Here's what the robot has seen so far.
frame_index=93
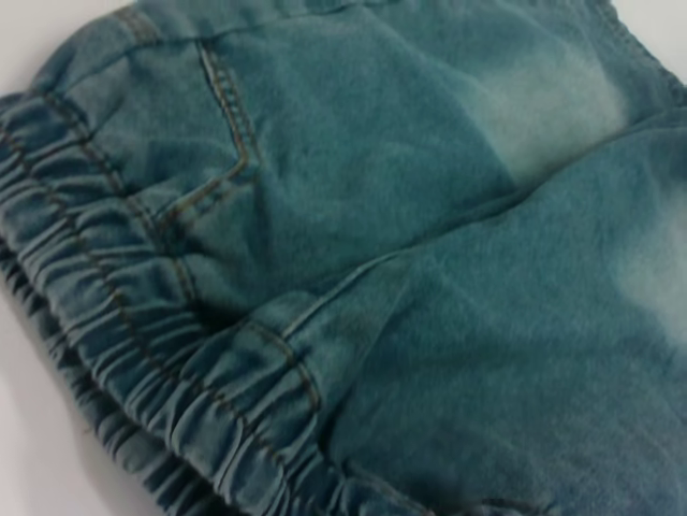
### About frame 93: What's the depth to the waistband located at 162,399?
18.1 centimeters

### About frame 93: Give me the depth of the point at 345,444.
21.4 centimeters

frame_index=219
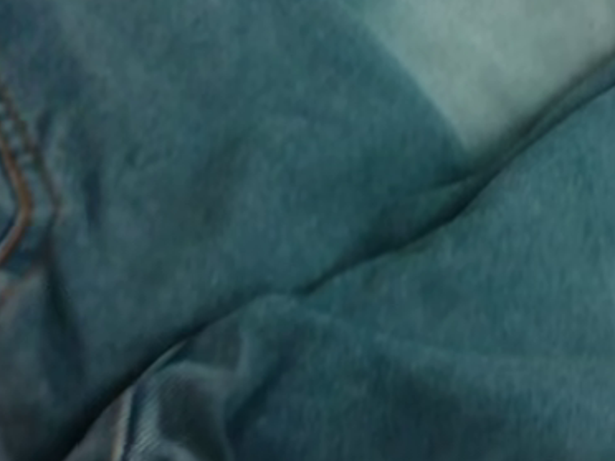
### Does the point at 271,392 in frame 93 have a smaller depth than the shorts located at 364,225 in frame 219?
Yes

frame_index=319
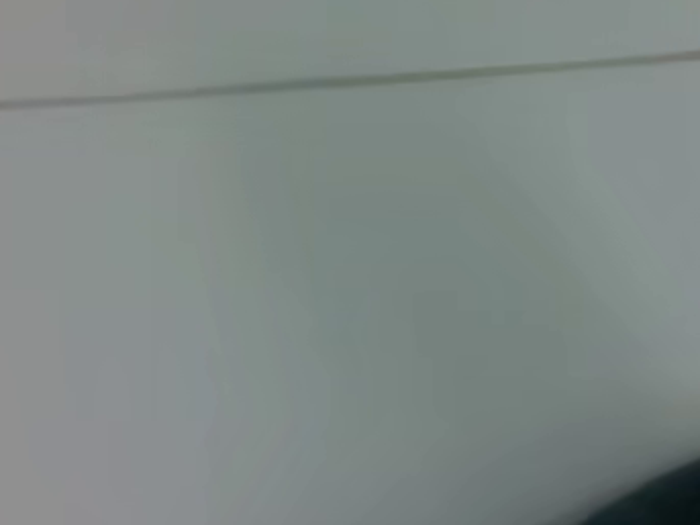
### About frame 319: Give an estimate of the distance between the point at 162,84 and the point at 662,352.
15.4 centimeters

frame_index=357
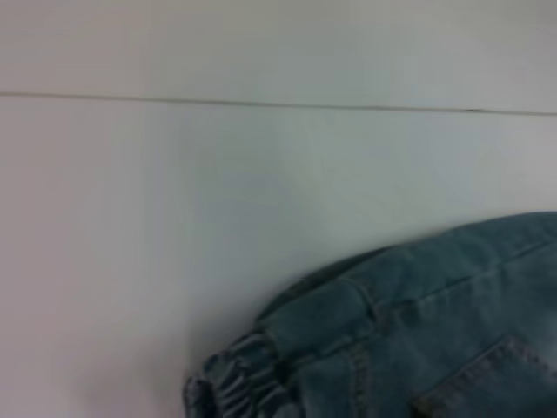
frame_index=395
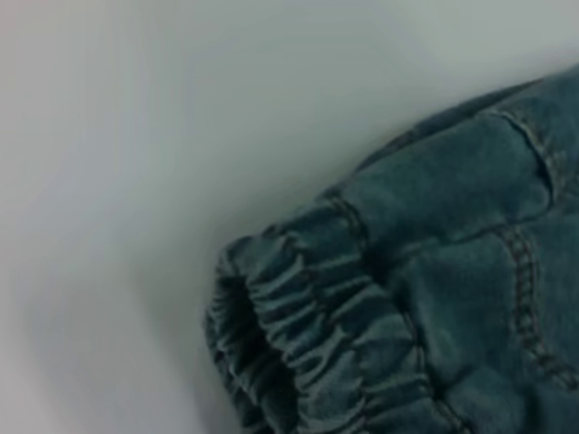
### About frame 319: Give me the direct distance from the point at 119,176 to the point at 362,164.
6.9 centimeters

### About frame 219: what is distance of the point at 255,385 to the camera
24.1 centimeters

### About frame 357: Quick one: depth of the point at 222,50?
43.3 centimeters

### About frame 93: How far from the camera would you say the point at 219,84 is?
25.4 centimeters

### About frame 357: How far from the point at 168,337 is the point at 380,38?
39.9 centimeters

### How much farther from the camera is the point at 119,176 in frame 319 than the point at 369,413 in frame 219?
6.6 centimeters

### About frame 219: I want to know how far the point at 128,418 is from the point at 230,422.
2.9 centimeters

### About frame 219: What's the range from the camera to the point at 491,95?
35.4 centimeters

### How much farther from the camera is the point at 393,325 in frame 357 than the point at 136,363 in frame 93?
13.9 centimeters

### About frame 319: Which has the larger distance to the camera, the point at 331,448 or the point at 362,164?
The point at 362,164

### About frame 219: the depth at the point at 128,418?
21.2 centimeters

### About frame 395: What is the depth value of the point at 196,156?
25.3 centimeters

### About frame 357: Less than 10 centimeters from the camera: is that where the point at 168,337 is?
No

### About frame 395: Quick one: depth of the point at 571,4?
35.5 centimeters

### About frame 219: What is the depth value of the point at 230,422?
23.4 centimeters

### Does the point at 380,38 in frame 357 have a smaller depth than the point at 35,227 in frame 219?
No

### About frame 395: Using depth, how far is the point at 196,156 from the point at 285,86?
4.5 centimeters

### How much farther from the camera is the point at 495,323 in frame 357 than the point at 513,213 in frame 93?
7.0 centimeters

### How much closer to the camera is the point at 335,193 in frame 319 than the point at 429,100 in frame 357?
18.4 centimeters

